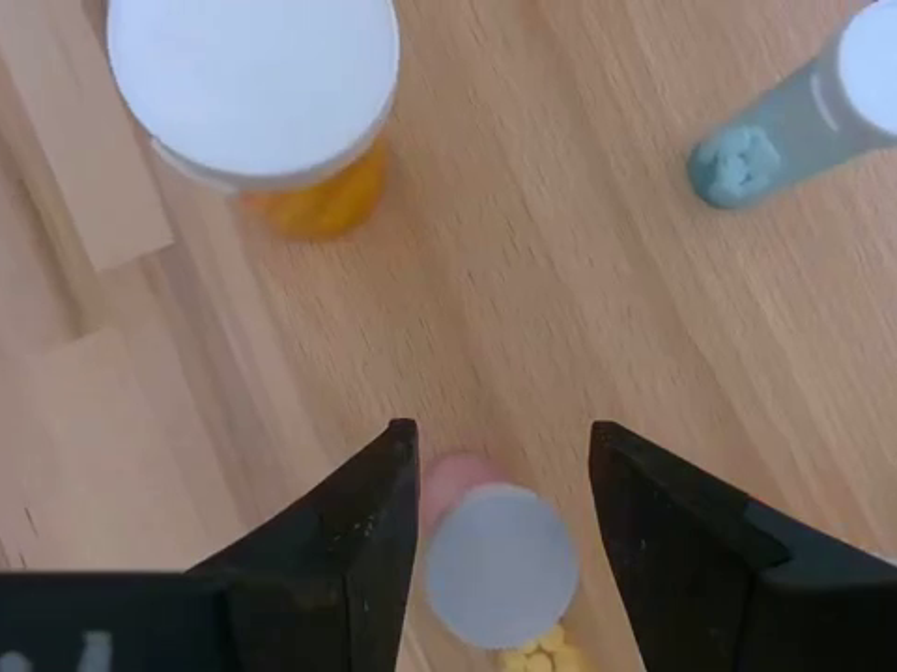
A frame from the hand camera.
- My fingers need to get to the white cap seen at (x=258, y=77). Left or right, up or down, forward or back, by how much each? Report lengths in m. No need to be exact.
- 0.04m left, 0.06m up and 0.00m forward
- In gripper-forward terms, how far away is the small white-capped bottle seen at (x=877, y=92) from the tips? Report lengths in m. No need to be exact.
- 0.02m
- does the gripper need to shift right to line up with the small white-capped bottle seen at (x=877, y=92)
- yep
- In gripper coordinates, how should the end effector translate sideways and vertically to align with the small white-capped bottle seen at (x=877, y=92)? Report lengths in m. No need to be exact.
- 0.07m right and 0.06m up
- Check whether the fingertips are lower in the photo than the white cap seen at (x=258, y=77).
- yep
